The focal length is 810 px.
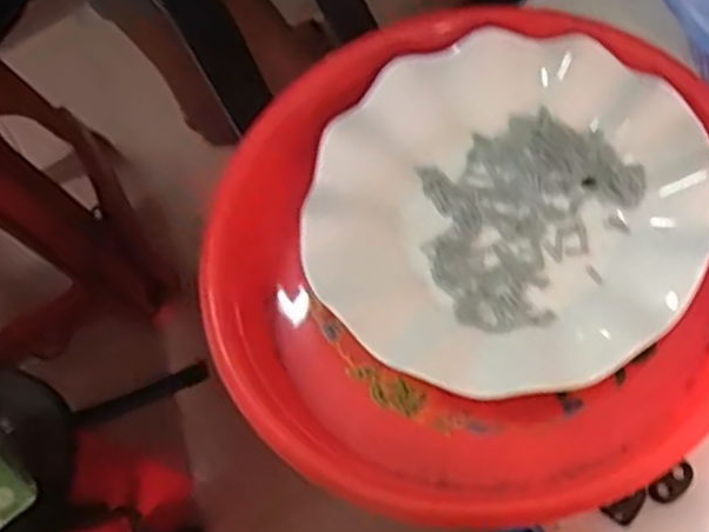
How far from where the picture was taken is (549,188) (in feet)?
1.280

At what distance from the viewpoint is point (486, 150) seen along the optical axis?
407 mm

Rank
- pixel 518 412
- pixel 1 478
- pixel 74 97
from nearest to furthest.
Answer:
pixel 518 412
pixel 1 478
pixel 74 97

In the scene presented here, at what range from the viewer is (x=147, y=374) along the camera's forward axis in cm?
113.9

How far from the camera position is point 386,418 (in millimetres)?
366

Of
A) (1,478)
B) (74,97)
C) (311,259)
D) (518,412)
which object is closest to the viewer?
(518,412)

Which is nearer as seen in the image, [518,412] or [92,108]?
[518,412]

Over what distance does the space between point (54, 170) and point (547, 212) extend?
1.077 meters

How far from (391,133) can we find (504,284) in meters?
0.097

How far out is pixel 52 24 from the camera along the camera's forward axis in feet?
4.670

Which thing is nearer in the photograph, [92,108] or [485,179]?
[485,179]

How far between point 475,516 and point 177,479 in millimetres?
801

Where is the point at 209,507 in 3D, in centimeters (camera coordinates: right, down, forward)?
(-18.1, 31.5, 107.4)

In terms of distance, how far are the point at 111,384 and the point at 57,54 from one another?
617mm

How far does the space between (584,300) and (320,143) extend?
148 mm

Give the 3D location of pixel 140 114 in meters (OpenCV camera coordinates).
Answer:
(-0.367, -0.263, 1.610)

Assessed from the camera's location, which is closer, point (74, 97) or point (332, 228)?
point (332, 228)

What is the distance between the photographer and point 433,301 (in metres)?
0.373

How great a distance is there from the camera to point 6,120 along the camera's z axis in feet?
4.327

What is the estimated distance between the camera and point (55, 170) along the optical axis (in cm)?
132.5

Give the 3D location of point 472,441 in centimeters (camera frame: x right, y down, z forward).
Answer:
(5.2, 7.8, 34.9)

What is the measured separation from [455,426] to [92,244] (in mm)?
791

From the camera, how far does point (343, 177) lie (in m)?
0.406
